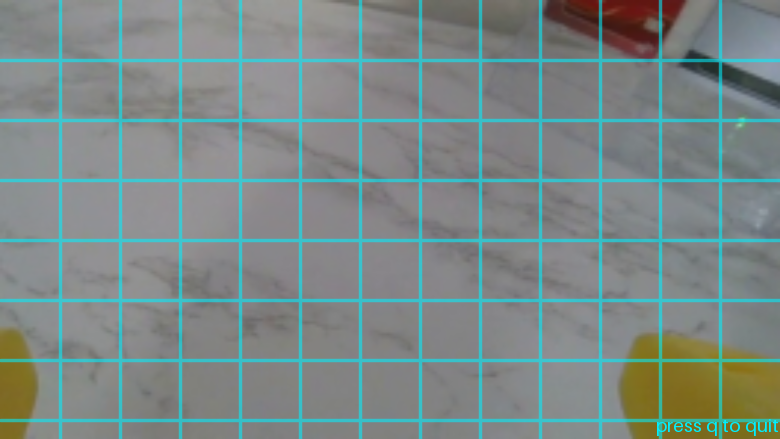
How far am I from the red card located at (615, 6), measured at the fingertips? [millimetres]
402
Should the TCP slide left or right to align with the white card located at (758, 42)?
right
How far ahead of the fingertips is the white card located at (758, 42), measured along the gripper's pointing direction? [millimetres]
305
